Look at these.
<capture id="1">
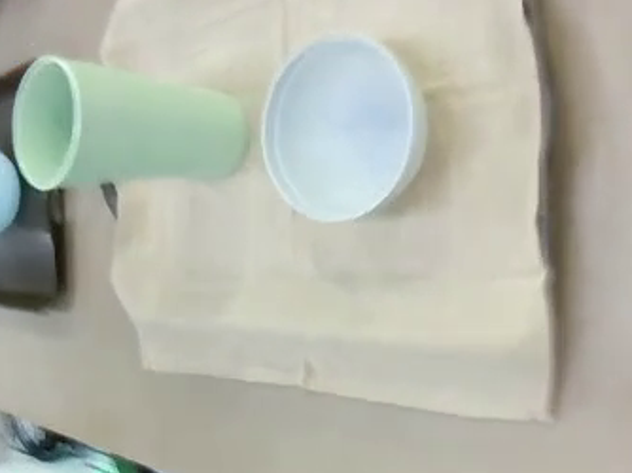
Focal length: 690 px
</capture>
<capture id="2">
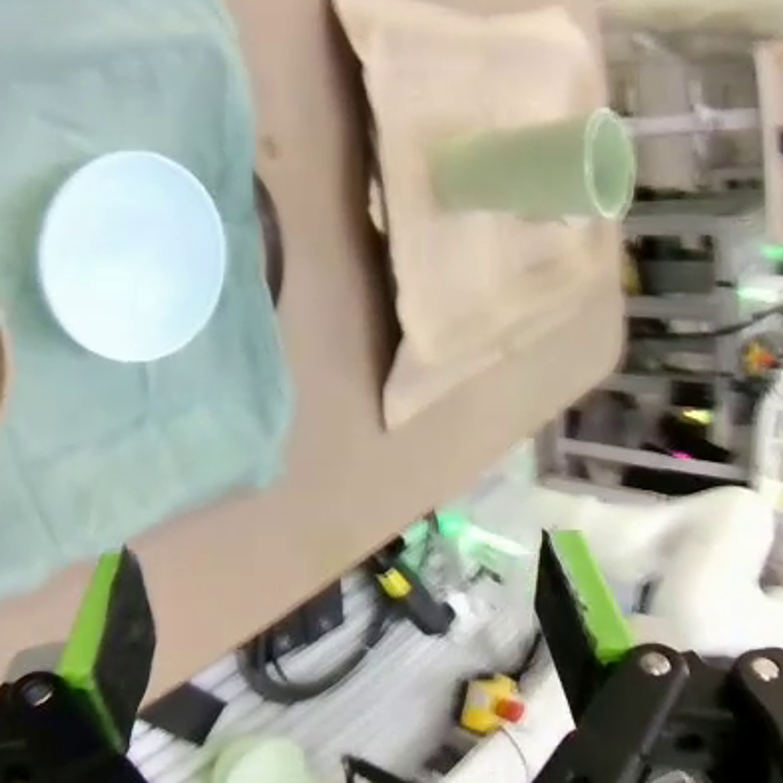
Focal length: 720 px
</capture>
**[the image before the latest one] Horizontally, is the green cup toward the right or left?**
Left

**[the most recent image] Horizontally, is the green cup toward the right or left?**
Right

